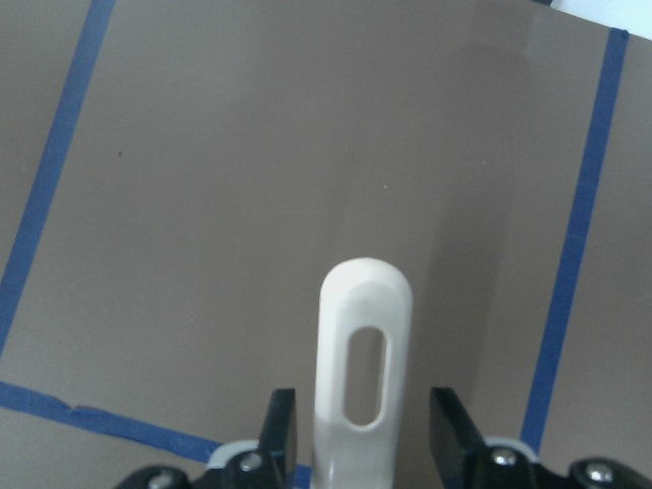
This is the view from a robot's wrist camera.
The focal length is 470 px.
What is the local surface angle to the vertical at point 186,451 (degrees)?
90
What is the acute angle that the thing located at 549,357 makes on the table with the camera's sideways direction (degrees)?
75
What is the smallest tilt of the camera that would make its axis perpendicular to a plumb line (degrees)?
85
